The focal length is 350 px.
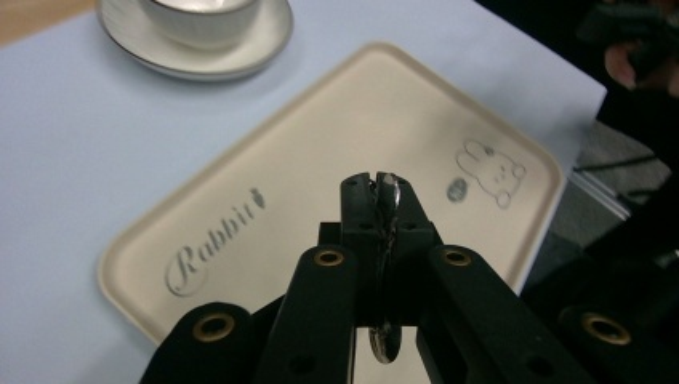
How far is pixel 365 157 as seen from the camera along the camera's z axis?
0.34 m

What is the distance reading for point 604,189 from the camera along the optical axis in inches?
52.54

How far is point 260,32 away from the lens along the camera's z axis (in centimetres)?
37.2

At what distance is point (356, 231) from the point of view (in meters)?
0.08

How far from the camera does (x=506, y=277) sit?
12.19 inches

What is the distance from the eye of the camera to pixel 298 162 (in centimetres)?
31.8

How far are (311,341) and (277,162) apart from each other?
27.0 centimetres

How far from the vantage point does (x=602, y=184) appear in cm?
134.5

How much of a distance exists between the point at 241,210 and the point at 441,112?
24.4 cm

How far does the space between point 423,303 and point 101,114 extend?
1.078 ft

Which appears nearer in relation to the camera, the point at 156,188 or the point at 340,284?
the point at 340,284

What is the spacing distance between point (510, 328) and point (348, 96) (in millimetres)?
339

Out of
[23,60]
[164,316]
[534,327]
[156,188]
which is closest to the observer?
[534,327]

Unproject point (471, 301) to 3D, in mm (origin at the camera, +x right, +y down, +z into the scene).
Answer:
(23, 19, 60)

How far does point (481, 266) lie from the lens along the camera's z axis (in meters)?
0.07

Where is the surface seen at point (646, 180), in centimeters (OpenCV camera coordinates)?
(125.6, -4.7, 140.0)

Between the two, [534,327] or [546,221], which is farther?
[546,221]

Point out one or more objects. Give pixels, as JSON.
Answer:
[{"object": "spoon handle", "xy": [389, 210]}]
